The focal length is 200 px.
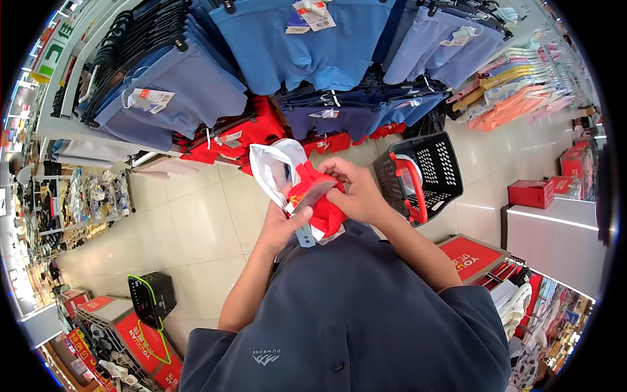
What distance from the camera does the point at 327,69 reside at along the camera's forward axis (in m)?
0.437

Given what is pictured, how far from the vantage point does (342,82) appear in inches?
18.76

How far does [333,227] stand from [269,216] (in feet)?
0.367

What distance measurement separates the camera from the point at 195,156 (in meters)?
0.649

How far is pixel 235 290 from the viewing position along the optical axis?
33.9 cm

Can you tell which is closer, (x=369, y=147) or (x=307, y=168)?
(x=307, y=168)

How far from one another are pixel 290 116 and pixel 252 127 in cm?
13.3

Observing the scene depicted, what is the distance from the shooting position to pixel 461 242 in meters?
1.089

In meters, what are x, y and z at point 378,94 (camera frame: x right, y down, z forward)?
(0.245, -0.331, 0.573)

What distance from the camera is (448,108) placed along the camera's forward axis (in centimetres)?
111.0

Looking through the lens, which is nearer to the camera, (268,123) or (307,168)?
(307,168)

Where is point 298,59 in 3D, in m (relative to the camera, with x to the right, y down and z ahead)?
(-0.014, -0.306, 0.383)

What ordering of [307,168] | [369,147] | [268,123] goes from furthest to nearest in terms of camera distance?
[369,147] → [268,123] → [307,168]

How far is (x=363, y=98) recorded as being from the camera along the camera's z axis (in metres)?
0.586

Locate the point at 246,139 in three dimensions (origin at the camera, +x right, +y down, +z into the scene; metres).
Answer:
(-0.215, -0.204, 0.704)

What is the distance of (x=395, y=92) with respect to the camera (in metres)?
0.571

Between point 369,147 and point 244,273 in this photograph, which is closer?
point 244,273

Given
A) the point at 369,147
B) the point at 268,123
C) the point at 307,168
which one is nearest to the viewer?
the point at 307,168

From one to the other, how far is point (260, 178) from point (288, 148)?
154 millimetres

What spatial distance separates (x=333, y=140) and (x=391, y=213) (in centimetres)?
76.1

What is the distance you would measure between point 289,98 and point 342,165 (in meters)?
0.369

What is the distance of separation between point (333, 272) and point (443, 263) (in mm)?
199

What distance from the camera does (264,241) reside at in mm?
345
